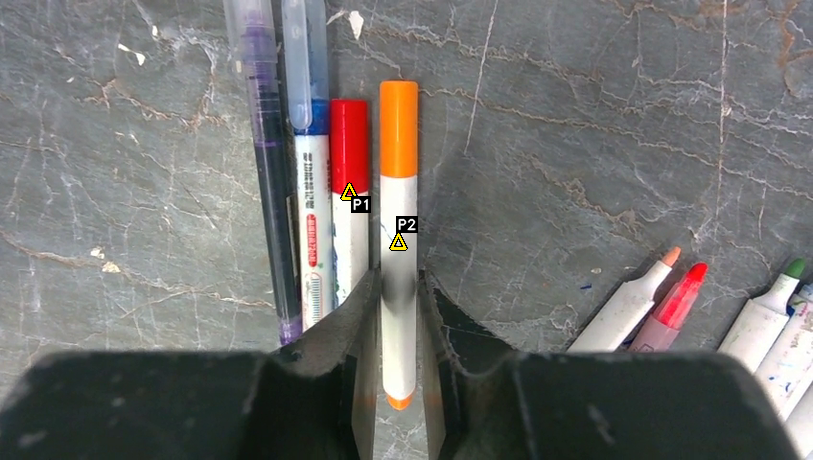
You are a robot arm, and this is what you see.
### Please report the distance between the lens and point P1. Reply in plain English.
The range from the camera to point P1 is 0.138 m.

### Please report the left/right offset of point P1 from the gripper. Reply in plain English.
The left/right gap between the gripper fingers and point P1 measures 0.017 m left.

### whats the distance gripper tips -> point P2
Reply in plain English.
The straight-line distance between the gripper tips and point P2 is 0.016 m.

